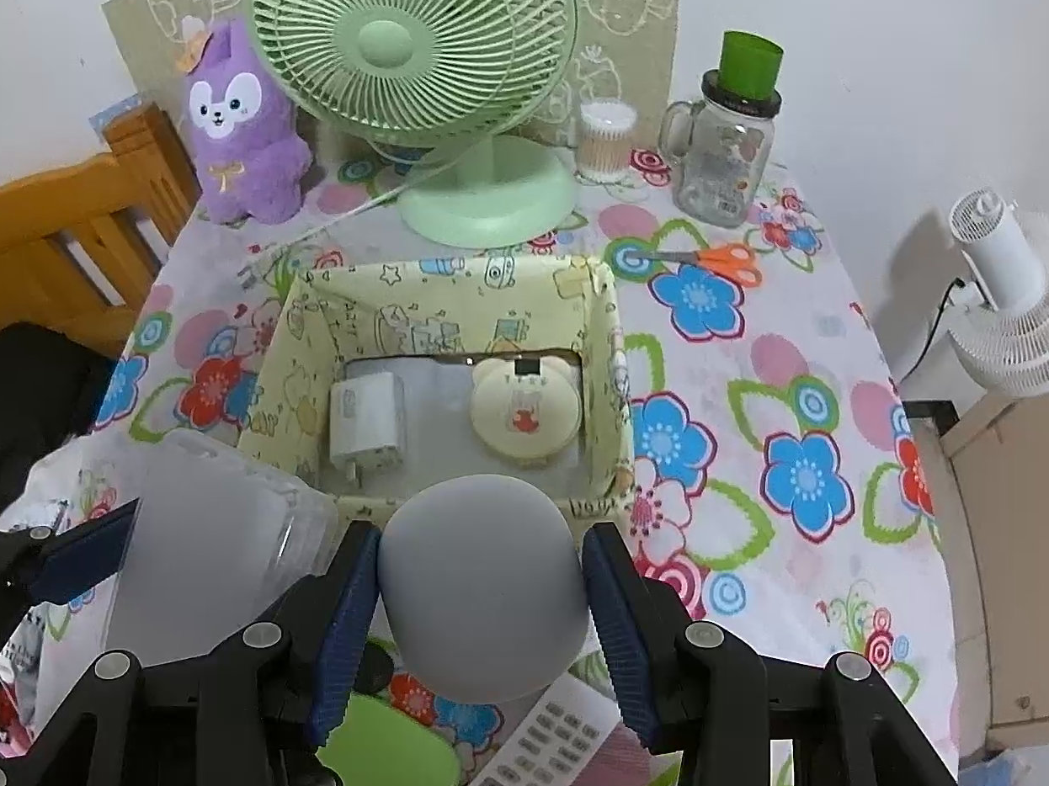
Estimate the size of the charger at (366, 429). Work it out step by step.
Physical size ≈ 6.5 cm
Opposite edges: (365, 374), (368, 472)
Apparent size = √((368 − 365)² + (472 − 374)²) = 98 px
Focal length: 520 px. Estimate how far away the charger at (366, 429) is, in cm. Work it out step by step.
Distance from the camera = focal length × physical size / apparent size = 520 × 6.5 / 98 = 34.5 cm
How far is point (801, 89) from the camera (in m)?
0.425
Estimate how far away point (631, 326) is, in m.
0.390
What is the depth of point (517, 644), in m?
0.109
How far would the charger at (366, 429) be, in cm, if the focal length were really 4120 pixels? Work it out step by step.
Distance from the camera = focal length × physical size / apparent size = 4120 × 6.5 / 98 = 273.3 cm
